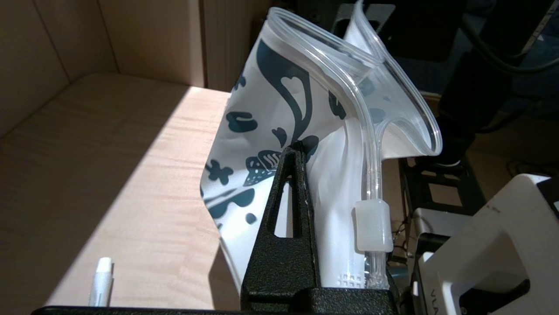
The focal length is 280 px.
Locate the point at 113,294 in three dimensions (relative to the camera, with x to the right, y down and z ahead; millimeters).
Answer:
(-122, 98, 208)

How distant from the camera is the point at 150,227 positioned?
0.814 ft

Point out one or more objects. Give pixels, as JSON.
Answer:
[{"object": "clear slider", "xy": [373, 228]}]

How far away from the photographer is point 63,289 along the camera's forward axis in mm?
205

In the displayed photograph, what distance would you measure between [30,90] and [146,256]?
10.04 inches

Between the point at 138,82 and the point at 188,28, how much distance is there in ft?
0.368

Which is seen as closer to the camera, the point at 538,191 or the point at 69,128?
the point at 538,191

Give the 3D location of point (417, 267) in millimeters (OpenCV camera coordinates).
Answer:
(226, 172, 457)

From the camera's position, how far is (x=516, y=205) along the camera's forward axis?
27.6cm

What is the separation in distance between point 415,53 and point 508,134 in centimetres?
166.9

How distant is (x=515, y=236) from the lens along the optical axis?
0.893 feet

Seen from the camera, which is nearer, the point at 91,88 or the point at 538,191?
the point at 538,191

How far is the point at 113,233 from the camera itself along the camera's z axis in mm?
240

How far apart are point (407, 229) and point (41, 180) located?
0.533 metres

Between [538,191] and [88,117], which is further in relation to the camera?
[88,117]

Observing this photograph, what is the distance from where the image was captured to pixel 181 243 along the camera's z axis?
0.792 feet

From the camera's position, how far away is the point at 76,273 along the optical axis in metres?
0.214

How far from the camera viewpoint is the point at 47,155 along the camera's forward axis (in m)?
0.289
